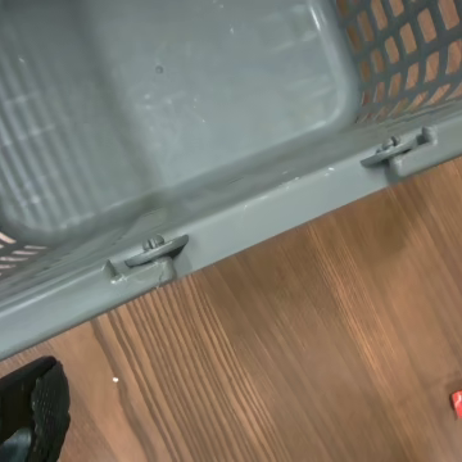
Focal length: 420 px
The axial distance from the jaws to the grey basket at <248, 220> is 7.4cm.
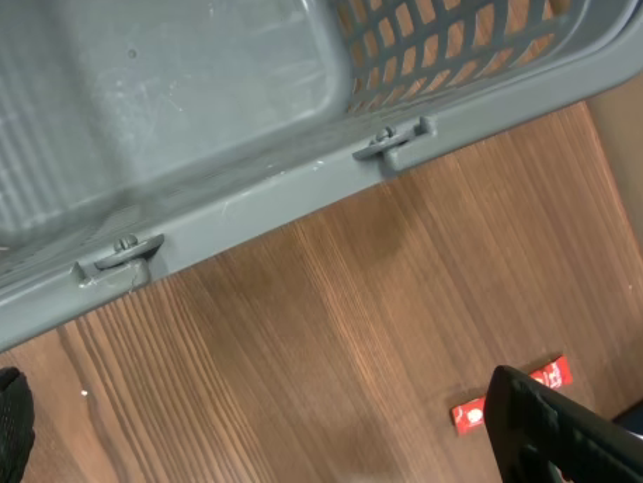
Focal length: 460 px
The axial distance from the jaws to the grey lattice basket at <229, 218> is 7.4cm.
